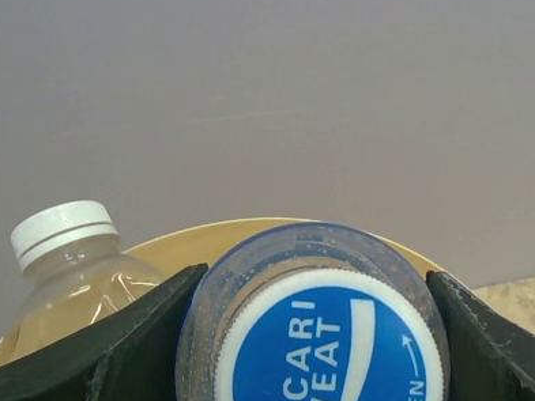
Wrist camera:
end effector tip to the white-capped bottle at (313, 359) distance ... 5.5 cm
